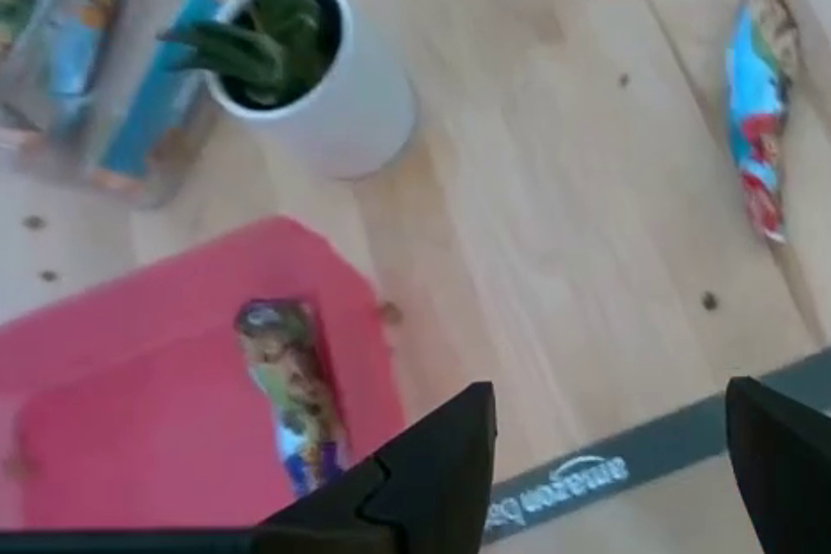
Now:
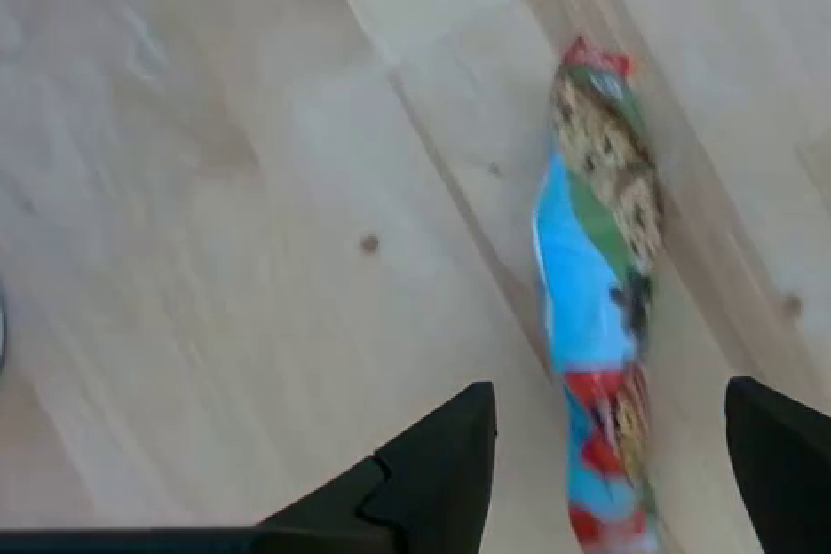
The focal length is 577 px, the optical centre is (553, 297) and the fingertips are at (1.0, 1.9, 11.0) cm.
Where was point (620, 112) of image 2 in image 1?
out of view
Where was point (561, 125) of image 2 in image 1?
out of view
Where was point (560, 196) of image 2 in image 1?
[745, 34]
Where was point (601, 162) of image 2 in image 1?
[769, 17]
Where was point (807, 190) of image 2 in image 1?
out of view
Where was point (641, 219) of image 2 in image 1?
[788, 54]
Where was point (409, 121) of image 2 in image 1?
[652, 13]
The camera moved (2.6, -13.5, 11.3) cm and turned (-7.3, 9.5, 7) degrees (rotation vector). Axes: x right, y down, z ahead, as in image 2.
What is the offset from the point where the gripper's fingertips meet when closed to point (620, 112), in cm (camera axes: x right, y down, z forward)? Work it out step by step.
In image 1: out of view, so can't triangulate
Depth ~ 14.0 cm
Right of the camera = (x - centre x) * depth / focal length = (620 - 553) * 14.0 / 577 = 1.6 cm
Down from the camera = (y - centre y) * depth / focal length = (112 - 297) * 14.0 / 577 = -4.5 cm
Offset = (right, down, depth) - fingertips = (1.6, -4.5, 14.0) - (1.0, 1.9, 11.0) = (0.6, -6.4, 3.0) cm
Would closing now pinch that exact spot? no
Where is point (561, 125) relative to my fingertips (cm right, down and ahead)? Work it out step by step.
In image 1: out of view, so can't triangulate
Depth ~ 13.8 cm
Right of the camera = (x - centre x) * depth / focal length = (561 - 553) * 13.8 / 577 = 0.2 cm
Down from the camera = (y - centre y) * depth / focal length = (125 - 297) * 13.8 / 577 = -4.1 cm
Offset = (right, down, depth) - fingertips = (0.2, -4.1, 13.8) - (1.0, 1.9, 11.0) = (-0.8, -6.0, 2.8) cm
Would closing now pinch that exact spot? no
